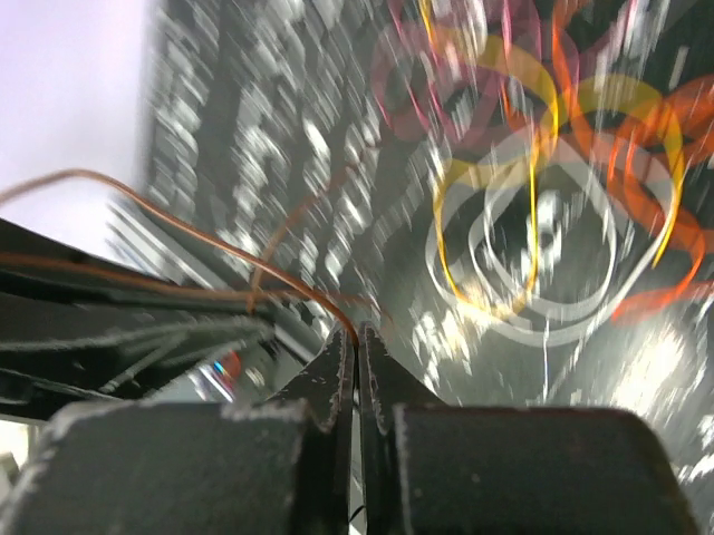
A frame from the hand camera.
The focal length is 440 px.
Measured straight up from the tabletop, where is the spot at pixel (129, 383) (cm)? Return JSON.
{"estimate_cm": 21.6}
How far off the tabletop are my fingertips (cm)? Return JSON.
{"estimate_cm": 18.1}
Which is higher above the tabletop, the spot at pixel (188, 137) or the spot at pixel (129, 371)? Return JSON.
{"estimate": "spot at pixel (129, 371)"}
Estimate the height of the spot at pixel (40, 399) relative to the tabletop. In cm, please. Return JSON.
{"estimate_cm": 24.7}
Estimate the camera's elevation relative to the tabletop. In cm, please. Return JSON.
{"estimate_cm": 29.2}
